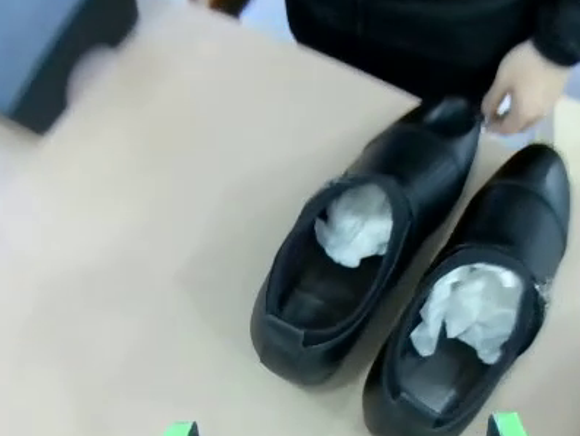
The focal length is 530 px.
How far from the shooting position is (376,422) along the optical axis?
30.3 centimetres

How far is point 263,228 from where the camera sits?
424 mm

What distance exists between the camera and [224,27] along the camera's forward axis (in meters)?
0.528

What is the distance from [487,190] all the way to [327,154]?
139 mm

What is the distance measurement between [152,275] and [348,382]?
6.87 inches

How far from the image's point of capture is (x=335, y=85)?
48.2 centimetres

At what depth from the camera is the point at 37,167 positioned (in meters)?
0.474

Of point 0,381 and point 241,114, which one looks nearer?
point 0,381

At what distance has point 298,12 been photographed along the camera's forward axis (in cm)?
69.8

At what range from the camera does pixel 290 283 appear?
331 mm

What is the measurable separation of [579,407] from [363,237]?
0.689 feet

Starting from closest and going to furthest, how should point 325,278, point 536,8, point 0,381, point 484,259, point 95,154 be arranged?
point 484,259
point 325,278
point 0,381
point 95,154
point 536,8

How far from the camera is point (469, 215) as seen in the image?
14.59 inches

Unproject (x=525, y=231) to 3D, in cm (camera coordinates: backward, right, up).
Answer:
(-33.8, 16.0, -0.7)

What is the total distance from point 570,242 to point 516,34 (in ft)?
0.952

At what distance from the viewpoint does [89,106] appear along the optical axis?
49.9cm

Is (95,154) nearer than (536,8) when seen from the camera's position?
Yes

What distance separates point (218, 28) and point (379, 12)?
192mm

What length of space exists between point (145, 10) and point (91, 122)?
15.5 centimetres

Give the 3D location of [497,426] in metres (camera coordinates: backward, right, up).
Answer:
(-0.115, 0.050, -0.050)

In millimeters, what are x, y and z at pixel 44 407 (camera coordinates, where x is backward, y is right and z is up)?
(-373, -198, -144)

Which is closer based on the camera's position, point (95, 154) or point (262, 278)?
point (262, 278)

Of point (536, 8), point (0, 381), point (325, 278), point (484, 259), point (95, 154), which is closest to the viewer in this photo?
point (484, 259)
